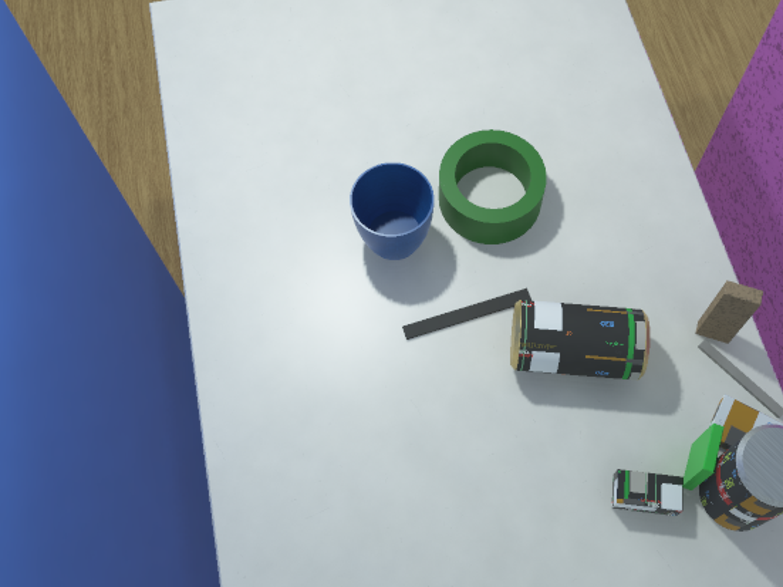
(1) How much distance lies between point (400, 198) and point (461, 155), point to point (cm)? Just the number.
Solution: 7.5
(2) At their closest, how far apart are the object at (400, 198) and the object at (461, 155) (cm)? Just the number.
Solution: 1.7
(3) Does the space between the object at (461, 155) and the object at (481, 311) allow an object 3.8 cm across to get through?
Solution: yes
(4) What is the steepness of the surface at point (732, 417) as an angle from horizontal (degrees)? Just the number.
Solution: 0
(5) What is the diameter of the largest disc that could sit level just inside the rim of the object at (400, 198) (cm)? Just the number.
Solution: 7.6
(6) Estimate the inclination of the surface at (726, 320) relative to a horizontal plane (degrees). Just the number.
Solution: 90
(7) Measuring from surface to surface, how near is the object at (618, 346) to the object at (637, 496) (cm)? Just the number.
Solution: 8.3
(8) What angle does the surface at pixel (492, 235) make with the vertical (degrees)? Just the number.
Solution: 0
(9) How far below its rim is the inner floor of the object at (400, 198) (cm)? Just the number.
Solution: 7.4
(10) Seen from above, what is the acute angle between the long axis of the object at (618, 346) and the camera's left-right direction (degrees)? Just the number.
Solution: 6
